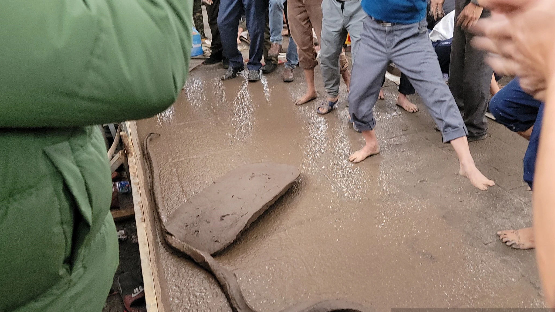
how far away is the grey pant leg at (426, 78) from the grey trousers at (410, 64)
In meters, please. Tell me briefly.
Roughly 0.12 m.
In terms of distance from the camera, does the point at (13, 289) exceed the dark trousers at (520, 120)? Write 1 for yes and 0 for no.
0
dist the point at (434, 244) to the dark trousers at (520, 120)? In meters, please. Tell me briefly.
Around 0.72 m, point to point.
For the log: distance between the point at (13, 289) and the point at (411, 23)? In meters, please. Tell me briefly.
About 2.26 m.
